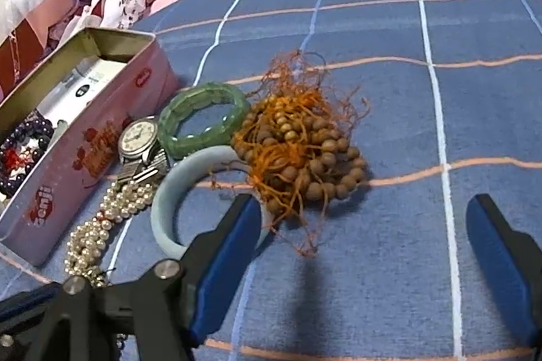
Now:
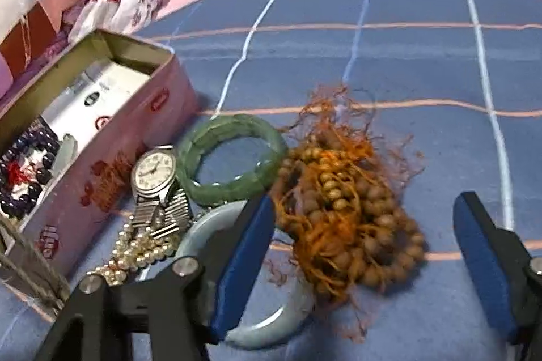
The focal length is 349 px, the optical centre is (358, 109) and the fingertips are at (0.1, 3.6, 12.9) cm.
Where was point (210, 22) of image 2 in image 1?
[186, 18]
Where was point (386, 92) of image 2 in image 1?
[337, 55]
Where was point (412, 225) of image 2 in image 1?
[354, 151]
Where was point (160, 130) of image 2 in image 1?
[143, 105]
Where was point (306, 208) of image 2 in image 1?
[260, 137]
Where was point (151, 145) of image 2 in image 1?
[136, 118]
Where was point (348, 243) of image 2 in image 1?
[295, 163]
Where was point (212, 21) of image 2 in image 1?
[188, 17]
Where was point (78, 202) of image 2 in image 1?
[70, 168]
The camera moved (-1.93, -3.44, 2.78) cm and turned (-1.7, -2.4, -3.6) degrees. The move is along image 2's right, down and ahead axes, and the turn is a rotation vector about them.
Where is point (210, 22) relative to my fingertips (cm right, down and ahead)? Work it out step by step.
Same point in image 1: (186, 18)
Lens distortion: too large to triangulate
Depth ≈ 30.4 cm
Right of the camera ≈ -14.1 cm
Down from the camera ≈ -8.3 cm
Offset = (right, down, depth) - fingertips = (-14.1, -8.3, 30.4) - (0.1, 3.6, 12.9) = (-14.2, -11.9, 17.5) cm
Would the fingertips close on that exact spot? no
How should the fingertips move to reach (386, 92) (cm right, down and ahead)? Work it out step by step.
Same point in image 1: (337, 55)
Lens distortion: small
Without the rotation = (337, 55) rotated by (1.7, 2.4, 3.6) degrees = (355, 44)
Shift in y = 44 - 92 = -48 px
Pixels from centre = 44 - 109 = -65 px
Depth = (focal length * move down - pixels from centre * move ahead) / shift = (349 * (-3.44) - (-65) * 2.78) / (-48) = (-1200.56 - (-180.7)) / (-48) = -1019.86 / (-48) = 21.2 cm
Right of the camera = (x - centre x) * depth / focal length = (386 - 358) * 21.2 / 349 = 1.7 cm
Down from the camera = (y - centre y) * depth / focal length = (92 - 109) * 21.2 / 349 = -1.0 cm
Offset = (right, down, depth) - fingertips = (1.7, -1.0, 21.2) - (0.1, 3.6, 12.9) = (1.6, -4.6, 8.3) cm
Would the fingertips close on that exact spot? no
